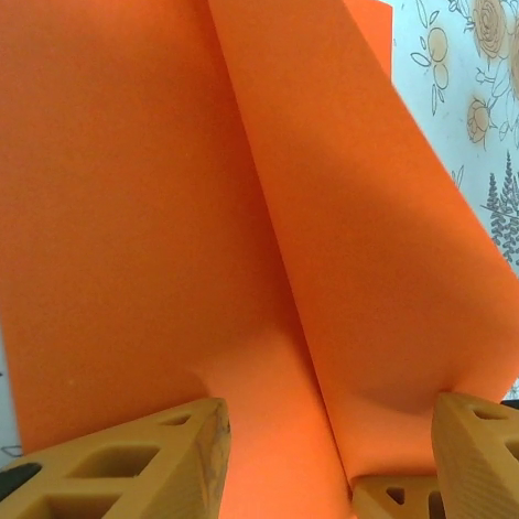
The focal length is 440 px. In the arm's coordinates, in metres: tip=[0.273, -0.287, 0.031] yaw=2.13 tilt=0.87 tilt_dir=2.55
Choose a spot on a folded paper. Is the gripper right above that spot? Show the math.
Folded paper: at (304, 211)
Going straight down, the gripper lands at: (268, 389)
Gap right in the image ~ -0.007 m (measured in the arm's xy plane; from this camera angle, the point appears right of the landing spot)
Gap up in the image ~ 0.045 m
Image right, in the arm's axes = (cos(yaw), sin(yaw)) = (cos(2.13), sin(2.13)) = (-0.531, 0.848)
Image up, in the arm's axes = (-sin(yaw), cos(yaw)) = (-0.848, -0.531)
Move = gap right * image right + gap up * image up = -0.007 * (-0.531, 0.848) + 0.045 * (-0.848, -0.531) = (-0.034, -0.030) m
Target = tip + move = (0.273, -0.287) + (-0.034, -0.030) = (0.239, -0.317) m
Length of the move = sqrt((-0.034)**2 + (-0.030)**2) = 0.045 m
Lined up (within 0.02 m)? 0.045 >= 0.02, so no
